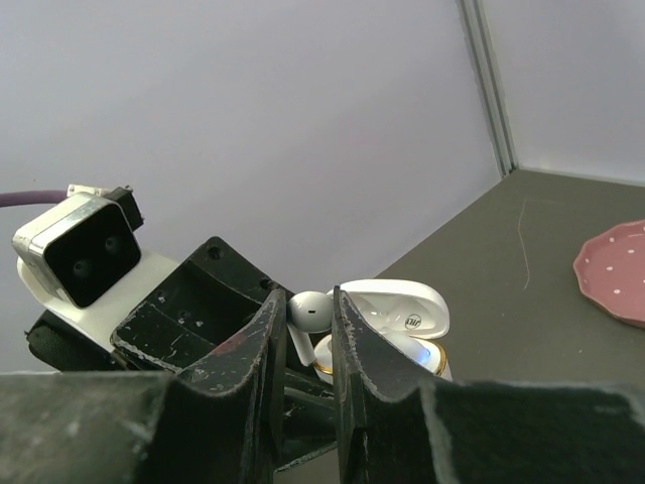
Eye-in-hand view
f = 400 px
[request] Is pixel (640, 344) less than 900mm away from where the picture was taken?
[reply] Yes
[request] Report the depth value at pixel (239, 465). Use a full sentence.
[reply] The distance between the lens and pixel (239, 465) is 62mm.
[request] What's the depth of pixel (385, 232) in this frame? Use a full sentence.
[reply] From where the picture was taken, pixel (385, 232) is about 780mm away.
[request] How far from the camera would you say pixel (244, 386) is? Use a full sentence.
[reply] Looking through the camera, pixel (244, 386) is about 65mm away.
